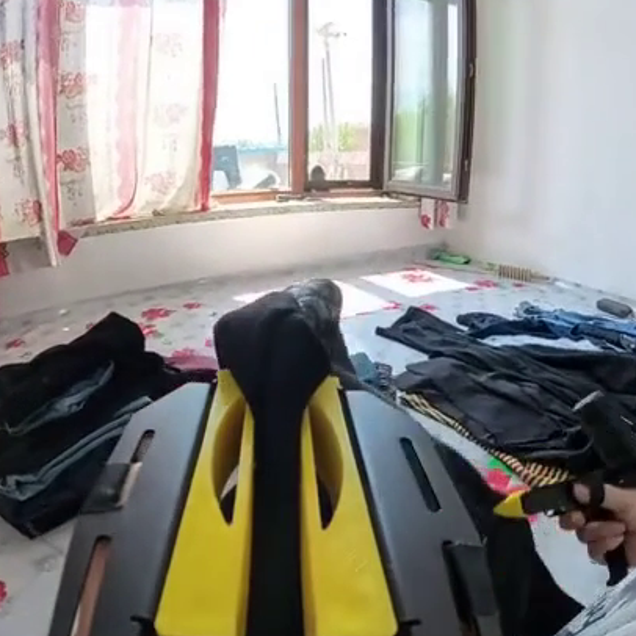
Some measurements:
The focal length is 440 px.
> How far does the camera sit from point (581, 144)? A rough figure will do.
2.10 m
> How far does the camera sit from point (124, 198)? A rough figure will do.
1.94 m
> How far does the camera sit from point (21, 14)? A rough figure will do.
1.37 m
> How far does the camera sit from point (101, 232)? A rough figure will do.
1.89 m
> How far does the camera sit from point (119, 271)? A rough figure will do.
2.01 m
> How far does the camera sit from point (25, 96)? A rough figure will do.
1.50 m
